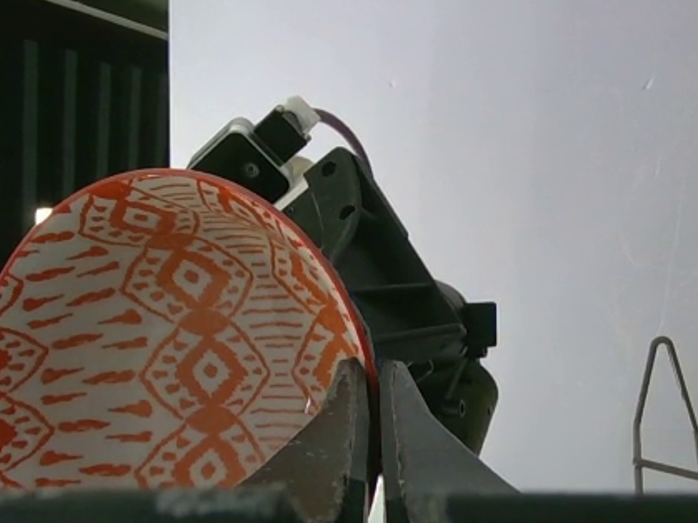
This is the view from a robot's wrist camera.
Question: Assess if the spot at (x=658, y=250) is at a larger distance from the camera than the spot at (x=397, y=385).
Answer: Yes

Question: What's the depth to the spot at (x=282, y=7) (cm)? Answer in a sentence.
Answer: It's roughly 88.2 cm from the lens.

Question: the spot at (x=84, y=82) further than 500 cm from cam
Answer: No

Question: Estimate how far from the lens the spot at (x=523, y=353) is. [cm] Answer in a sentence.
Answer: That's 82.3 cm.

